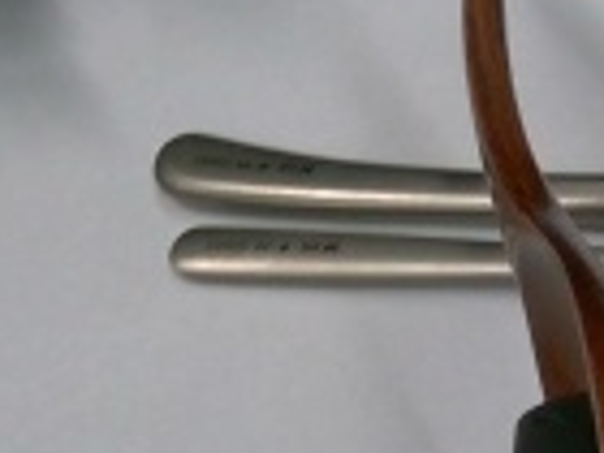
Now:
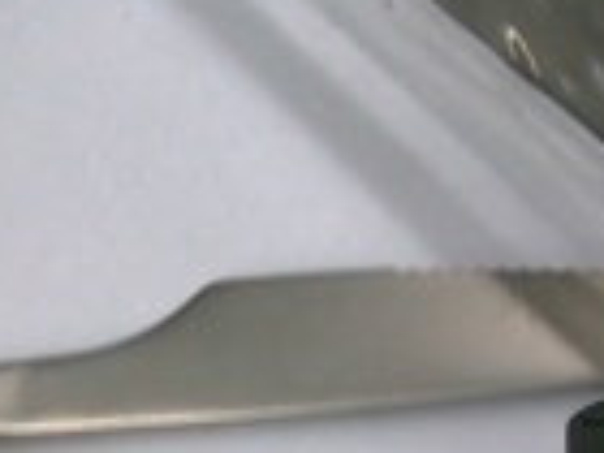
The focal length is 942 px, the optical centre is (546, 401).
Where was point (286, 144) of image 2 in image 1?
out of view
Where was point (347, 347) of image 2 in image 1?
out of view
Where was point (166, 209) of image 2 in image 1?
out of view
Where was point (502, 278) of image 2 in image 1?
out of view
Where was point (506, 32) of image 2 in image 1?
out of view
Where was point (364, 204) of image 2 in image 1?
out of view
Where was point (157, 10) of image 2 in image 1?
out of view
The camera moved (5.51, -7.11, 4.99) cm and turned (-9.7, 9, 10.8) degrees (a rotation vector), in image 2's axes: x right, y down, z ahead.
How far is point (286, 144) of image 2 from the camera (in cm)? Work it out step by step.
Same point in image 1: out of view, so can't triangulate
Estimated depth ≈ 14.1 cm
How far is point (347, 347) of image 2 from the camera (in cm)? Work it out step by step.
Same point in image 1: out of view, so can't triangulate
Estimated depth ≈ 12.3 cm
